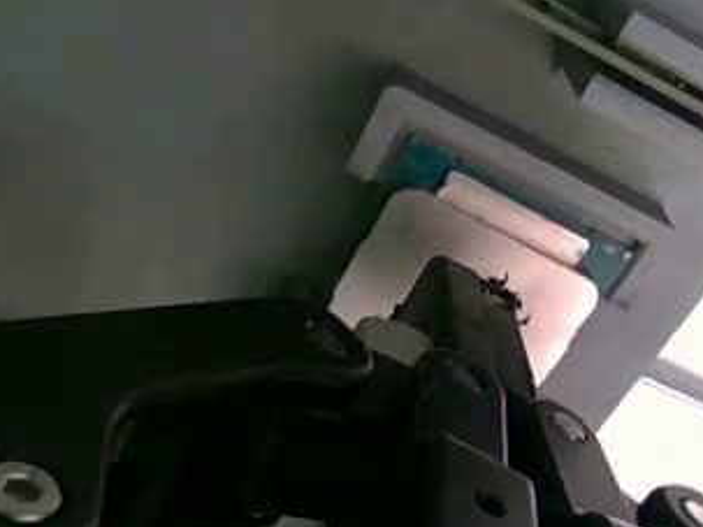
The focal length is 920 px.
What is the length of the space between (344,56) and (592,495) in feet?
0.294

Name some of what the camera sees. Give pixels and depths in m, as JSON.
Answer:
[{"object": "cpu", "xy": [402, 258], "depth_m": 0.165}, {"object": "grey plastic fixture", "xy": [121, 45], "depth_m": 0.167}]

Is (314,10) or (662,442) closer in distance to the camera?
(314,10)

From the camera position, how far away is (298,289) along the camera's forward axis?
0.607 ft

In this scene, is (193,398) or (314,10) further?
(314,10)

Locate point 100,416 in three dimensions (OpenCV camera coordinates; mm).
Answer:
(-22, 14, 83)

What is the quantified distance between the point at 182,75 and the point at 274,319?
69 mm

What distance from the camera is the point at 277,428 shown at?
110 millimetres

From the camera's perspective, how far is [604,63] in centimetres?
14.3

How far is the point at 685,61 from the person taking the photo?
0.138 m

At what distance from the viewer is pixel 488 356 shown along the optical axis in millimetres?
138

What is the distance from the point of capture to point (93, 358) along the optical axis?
0.298ft

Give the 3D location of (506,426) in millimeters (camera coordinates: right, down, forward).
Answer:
(22, 23, 126)

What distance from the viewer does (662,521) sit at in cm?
11.1

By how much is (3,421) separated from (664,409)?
0.157m

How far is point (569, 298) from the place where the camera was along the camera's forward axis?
165mm

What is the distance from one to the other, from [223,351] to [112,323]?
0.013 metres

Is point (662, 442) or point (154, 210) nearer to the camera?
point (154, 210)
